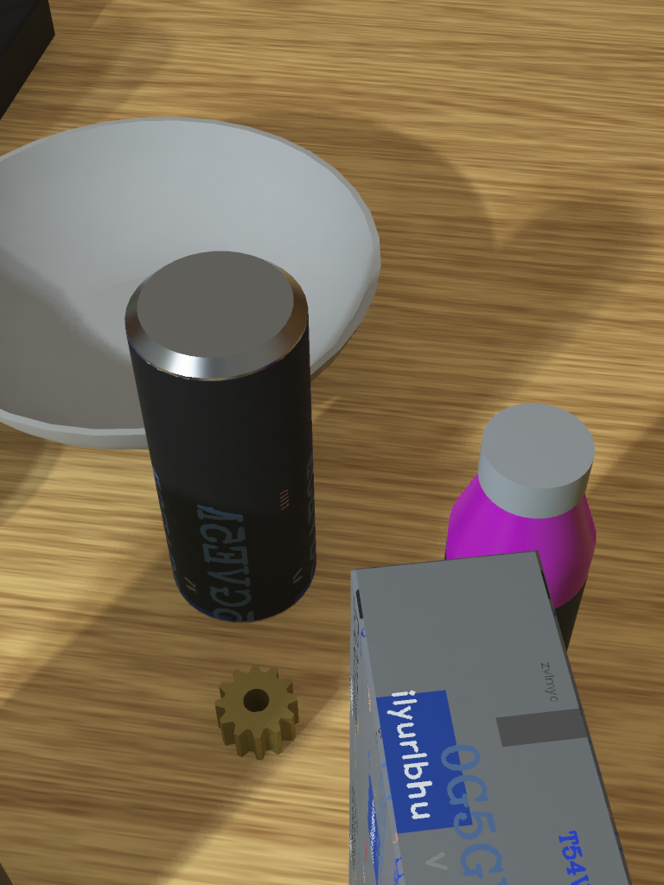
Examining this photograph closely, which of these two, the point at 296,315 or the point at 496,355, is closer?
the point at 296,315

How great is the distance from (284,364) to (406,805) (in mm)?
171

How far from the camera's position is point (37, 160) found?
534 mm

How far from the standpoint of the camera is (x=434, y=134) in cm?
61.9

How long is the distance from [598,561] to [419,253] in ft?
0.61

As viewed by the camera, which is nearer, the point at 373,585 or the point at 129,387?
the point at 373,585

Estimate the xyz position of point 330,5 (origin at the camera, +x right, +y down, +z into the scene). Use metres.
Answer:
(-0.001, -0.260, 0.704)

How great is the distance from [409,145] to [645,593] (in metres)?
0.29

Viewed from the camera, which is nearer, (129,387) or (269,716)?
(269,716)

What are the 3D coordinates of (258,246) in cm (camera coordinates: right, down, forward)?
(-3.3, -9.0, 54.1)

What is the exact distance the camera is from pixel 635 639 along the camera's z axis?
1.376ft

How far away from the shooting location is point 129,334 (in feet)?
1.10

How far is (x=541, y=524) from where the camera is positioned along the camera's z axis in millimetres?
319

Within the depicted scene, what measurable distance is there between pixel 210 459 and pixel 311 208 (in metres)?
0.21

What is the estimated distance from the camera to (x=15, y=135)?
621 mm

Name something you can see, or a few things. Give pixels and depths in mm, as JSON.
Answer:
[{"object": "bowl", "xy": [143, 220], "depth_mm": 551}, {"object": "gear", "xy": [252, 722], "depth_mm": 383}]

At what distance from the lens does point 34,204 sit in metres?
0.54

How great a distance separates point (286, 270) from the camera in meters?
0.53
